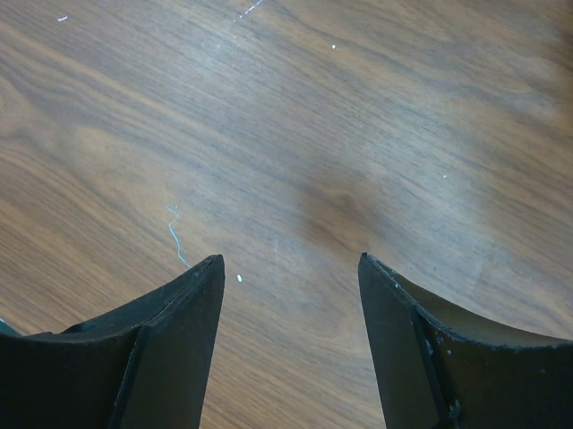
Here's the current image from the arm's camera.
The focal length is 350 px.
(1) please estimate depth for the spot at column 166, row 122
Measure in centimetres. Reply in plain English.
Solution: The spot at column 166, row 122 lies at roughly 25.9cm from the camera.
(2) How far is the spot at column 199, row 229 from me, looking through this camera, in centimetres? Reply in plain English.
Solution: In this image, the depth of the spot at column 199, row 229 is roughly 26.6cm.
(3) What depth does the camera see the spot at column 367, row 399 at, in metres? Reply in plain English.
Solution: From where the picture was taken, the spot at column 367, row 399 is about 0.260m away.
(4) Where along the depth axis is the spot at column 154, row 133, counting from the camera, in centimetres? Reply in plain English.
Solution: The depth of the spot at column 154, row 133 is 26.2cm.
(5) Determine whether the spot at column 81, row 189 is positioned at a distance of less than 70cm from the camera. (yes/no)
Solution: yes
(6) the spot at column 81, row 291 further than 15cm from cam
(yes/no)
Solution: yes
